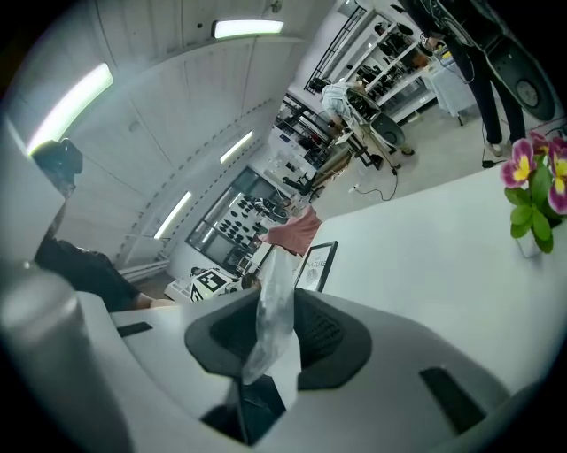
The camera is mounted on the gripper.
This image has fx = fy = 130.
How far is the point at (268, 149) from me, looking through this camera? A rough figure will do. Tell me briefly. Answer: Approximately 429 centimetres.
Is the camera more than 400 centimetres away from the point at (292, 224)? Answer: no
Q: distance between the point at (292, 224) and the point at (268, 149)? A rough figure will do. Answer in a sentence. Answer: It comes to 376 centimetres.
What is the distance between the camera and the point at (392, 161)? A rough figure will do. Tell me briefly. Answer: Estimated at 139 centimetres.
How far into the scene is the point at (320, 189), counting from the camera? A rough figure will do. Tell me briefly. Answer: Around 400 centimetres.
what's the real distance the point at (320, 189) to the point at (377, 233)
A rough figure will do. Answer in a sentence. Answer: My estimate is 395 centimetres.
